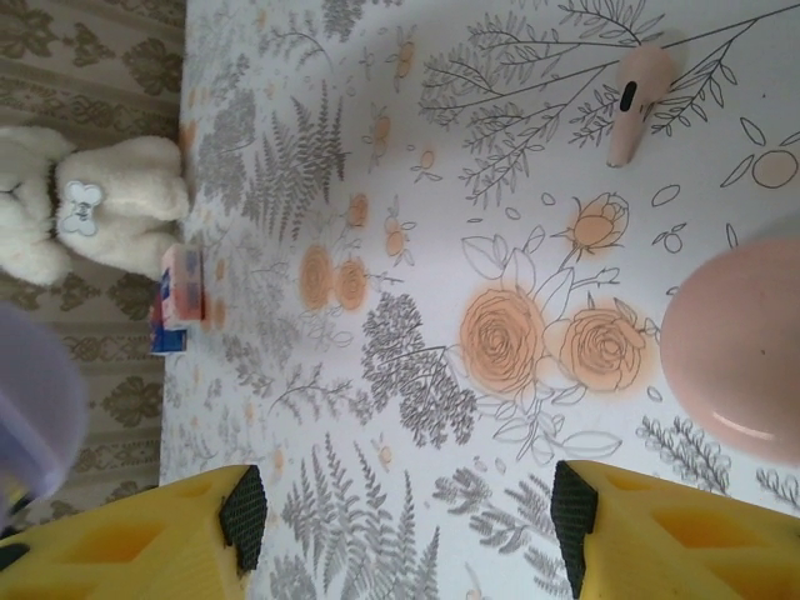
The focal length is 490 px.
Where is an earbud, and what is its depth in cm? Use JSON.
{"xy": [645, 74], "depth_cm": 13.3}
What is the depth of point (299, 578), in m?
0.304
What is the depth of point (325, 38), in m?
0.296
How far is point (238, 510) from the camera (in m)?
0.080
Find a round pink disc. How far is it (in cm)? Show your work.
Position in the image: (731, 319)
Edges: (730, 251), (730, 444)
Apparent size = 444 − 251 = 193 px
Physical size ≈ 4.4 cm
Distance from the camera = focal length × physical size / apparent size = 490 × 4.4 / 193 = 11.2 cm
